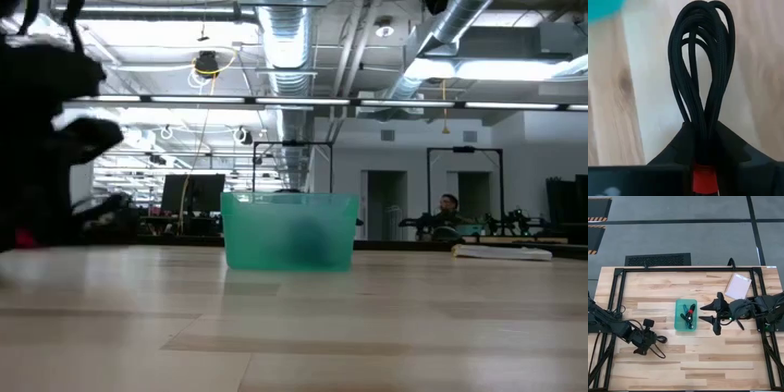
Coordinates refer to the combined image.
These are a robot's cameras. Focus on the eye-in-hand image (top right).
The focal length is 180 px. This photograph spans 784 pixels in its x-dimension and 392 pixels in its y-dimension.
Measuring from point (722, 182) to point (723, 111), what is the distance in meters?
0.058

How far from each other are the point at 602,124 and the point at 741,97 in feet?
0.378

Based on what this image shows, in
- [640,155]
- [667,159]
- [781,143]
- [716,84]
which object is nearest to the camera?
[667,159]

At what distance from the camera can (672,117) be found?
0.447ft

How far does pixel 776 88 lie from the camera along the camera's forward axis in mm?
122

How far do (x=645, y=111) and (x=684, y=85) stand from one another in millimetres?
64

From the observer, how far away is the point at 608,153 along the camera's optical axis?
14.5 centimetres

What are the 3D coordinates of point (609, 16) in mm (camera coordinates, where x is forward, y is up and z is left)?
(160, 75, 71)

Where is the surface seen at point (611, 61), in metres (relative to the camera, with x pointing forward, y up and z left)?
(0.154, 0.032, 0.066)

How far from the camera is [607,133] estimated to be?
5.80 inches

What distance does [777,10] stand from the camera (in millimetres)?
128

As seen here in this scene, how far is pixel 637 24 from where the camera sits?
0.501 ft

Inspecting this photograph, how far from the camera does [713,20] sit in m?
0.084

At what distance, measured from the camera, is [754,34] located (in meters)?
0.129

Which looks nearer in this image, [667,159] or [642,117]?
[667,159]

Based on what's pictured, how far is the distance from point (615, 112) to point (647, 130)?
33mm

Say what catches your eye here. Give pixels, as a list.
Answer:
- red tie (704, 179)

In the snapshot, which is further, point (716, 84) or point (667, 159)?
point (716, 84)
